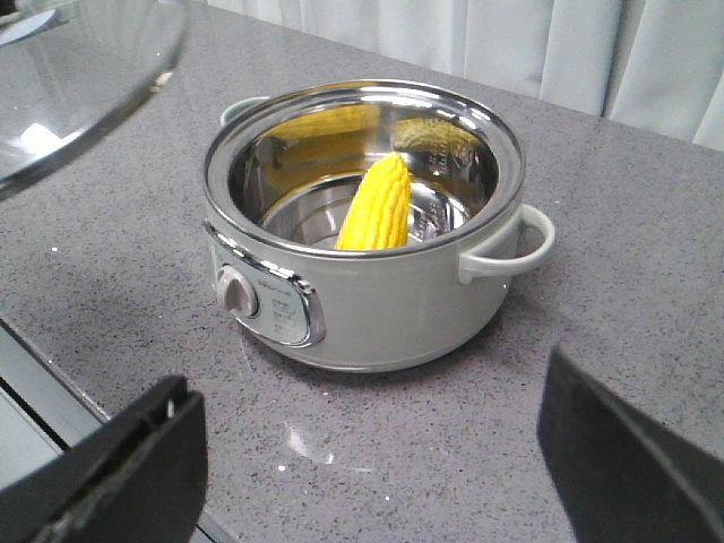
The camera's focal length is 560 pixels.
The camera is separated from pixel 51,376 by 449 mm.
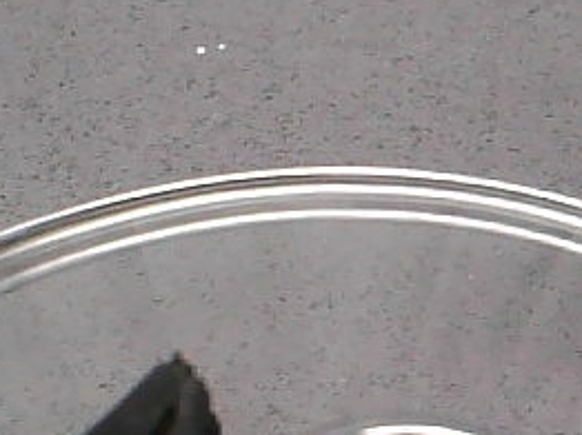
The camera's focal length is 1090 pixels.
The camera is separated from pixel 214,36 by 622 mm.
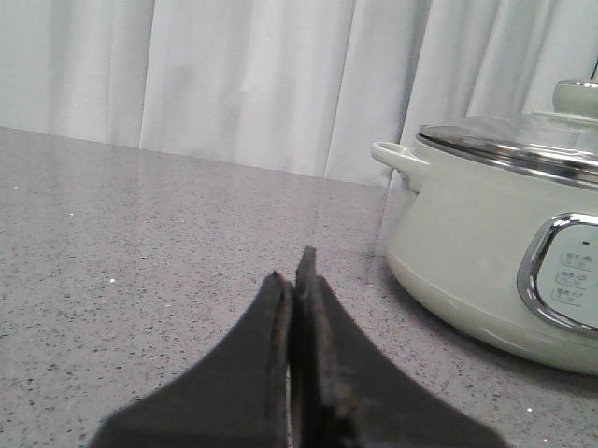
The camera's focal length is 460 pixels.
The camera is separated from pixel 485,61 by 739 mm.
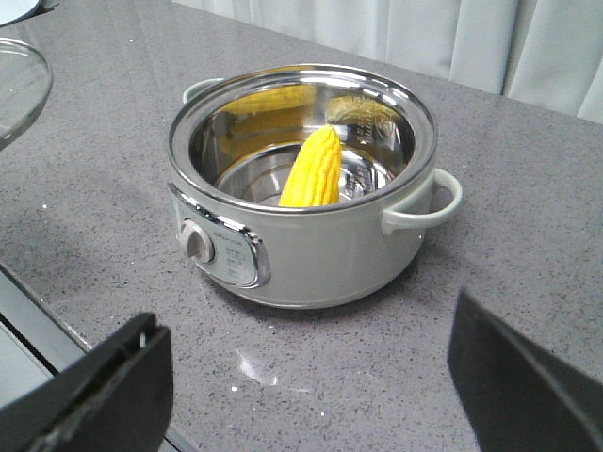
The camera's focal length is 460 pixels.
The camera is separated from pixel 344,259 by 366 mm.
